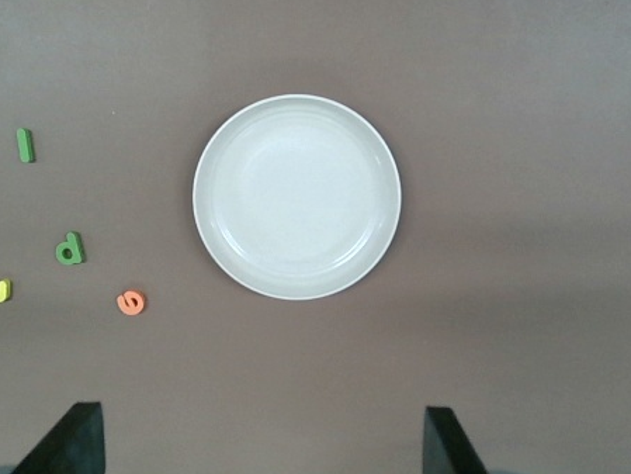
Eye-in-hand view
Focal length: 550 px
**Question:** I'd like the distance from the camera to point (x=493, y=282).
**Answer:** Roughly 56.7 centimeters.

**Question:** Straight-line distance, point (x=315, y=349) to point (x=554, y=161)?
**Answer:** Roughly 30.9 centimeters.

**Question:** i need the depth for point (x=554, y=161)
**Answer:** Roughly 54.1 centimeters.

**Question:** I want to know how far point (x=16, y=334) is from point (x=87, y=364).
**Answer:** Roughly 8.1 centimeters.

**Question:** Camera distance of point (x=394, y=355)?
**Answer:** Roughly 58.2 centimeters.

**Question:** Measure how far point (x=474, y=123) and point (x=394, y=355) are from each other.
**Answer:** Roughly 25.2 centimeters.

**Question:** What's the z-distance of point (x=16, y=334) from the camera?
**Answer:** Roughly 56.6 centimeters.

